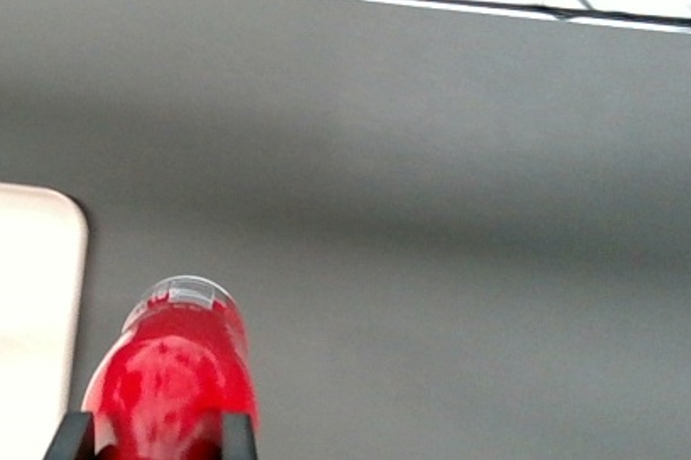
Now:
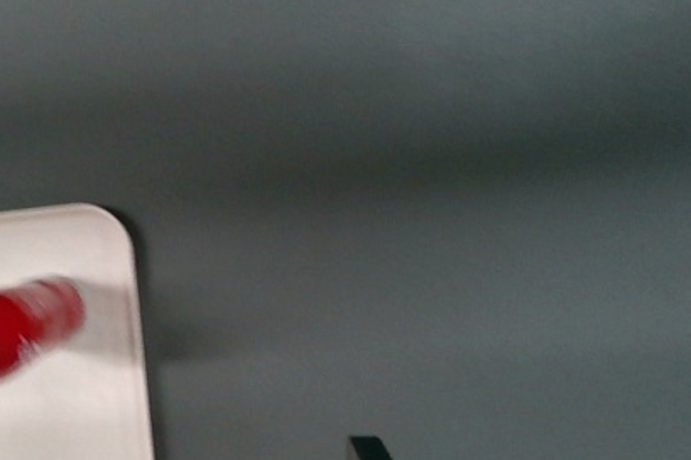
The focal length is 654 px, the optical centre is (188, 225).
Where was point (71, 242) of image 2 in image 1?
[35, 219]
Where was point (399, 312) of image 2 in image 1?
[290, 335]
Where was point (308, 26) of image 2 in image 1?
[270, 88]
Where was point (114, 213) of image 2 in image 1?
[76, 203]
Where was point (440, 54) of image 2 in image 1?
[368, 136]
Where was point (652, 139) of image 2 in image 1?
[514, 242]
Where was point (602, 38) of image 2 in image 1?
[494, 154]
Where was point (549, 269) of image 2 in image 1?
[415, 327]
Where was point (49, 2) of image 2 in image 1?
[63, 14]
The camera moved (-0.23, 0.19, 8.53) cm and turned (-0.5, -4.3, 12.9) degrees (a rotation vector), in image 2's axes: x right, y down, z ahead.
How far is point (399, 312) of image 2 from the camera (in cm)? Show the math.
Same point in image 1: (290, 335)
Lens distortion: small
Without the rotation = (290, 335) rotated by (0.5, 4.3, -12.9) degrees = (362, 299)
Shift in x = 362 − 399 = -37 px
Pixels from centre = 362 − 188 = 174 px
Depth = (focal length × move right − pixels from centre × move ahead) ÷ shift = (654 × (-0.23) − 174 × 8.53) ÷ (-37) = (-150.42 − 1484.22) ÷ (-37) = -1634.64 ÷ (-37) = 44.2 cm
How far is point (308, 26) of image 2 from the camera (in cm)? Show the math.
Same point in image 1: (270, 88)
Lens distortion: small
Without the rotation = (270, 88) rotated by (0.5, 4.3, -12.9) degrees = (286, 60)
Shift in y = 60 − 26 = 34 px
Pixels from centre = 60 − 225 = -165 px
Depth = (focal length × move down − pixels from centre × move ahead) ÷ shift = (654 × 0.19 − (-165) × 8.53) ÷ 34 = (124.26 − (-1407.45)) ÷ 34 = 1531.71 ÷ 34 = 45.1 cm
